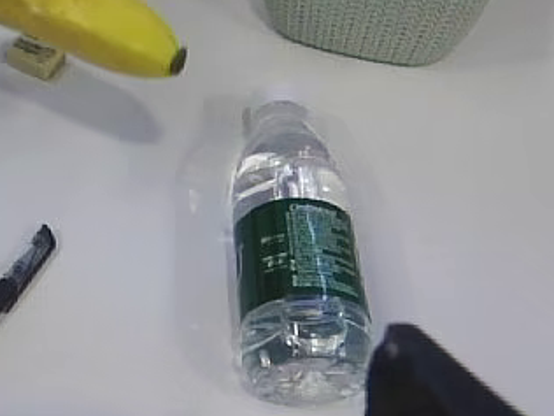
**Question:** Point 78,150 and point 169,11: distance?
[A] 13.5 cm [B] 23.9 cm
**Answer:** A

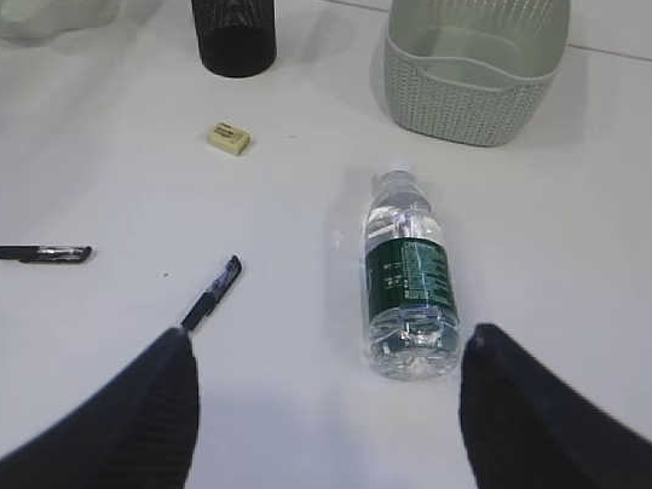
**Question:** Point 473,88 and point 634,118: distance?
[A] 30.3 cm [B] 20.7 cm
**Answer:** B

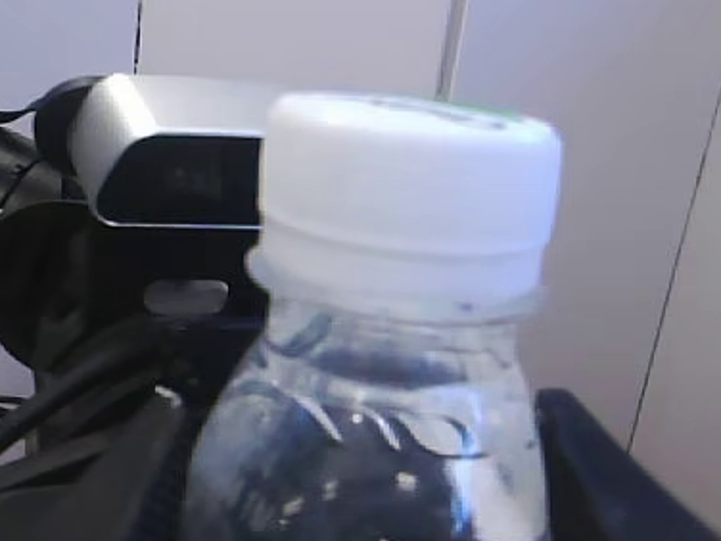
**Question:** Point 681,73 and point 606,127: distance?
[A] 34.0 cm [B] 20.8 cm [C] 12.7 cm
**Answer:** C

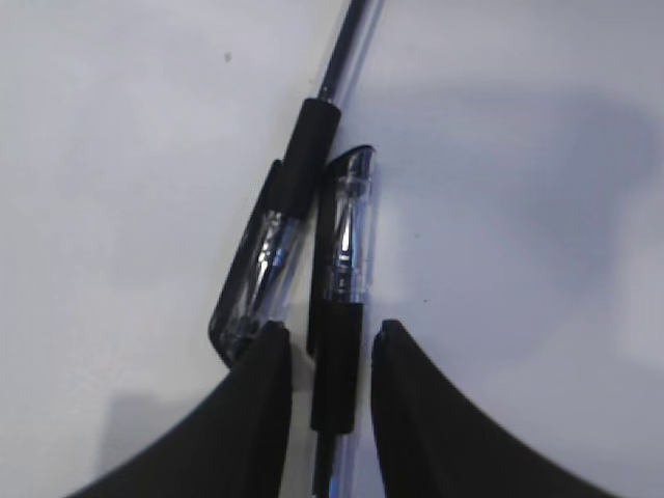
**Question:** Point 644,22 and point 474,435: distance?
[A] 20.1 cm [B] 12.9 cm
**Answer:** B

